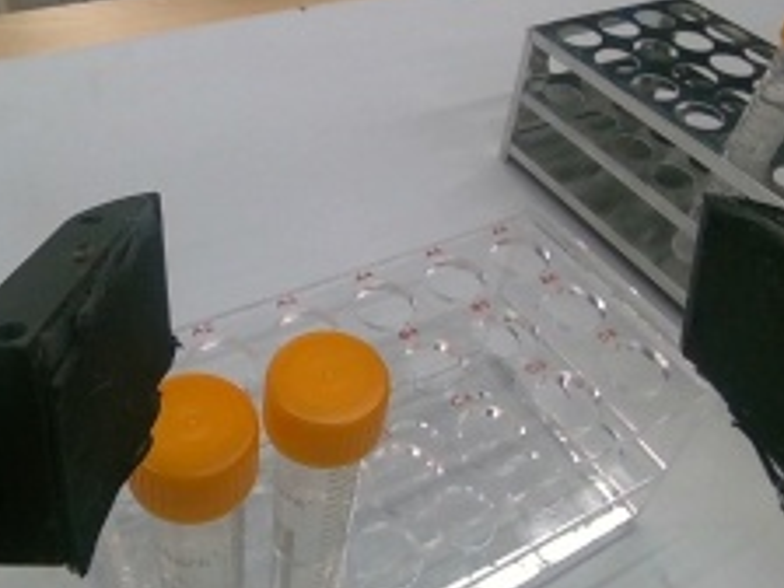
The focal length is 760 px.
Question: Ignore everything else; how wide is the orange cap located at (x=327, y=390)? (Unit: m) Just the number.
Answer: 0.020

